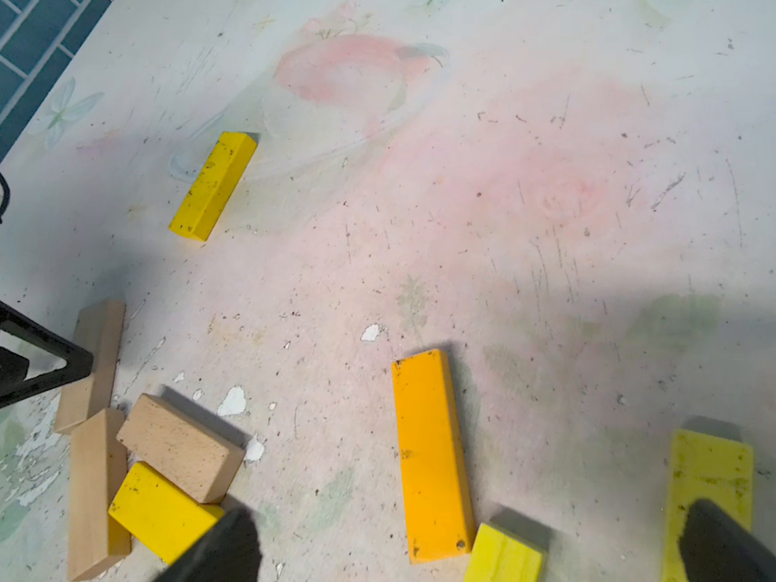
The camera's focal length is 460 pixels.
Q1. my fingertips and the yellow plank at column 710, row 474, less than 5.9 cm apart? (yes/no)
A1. No

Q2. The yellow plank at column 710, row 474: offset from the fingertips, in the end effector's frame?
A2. Right 10.2 cm; down 6.7 cm; forward 6.8 cm

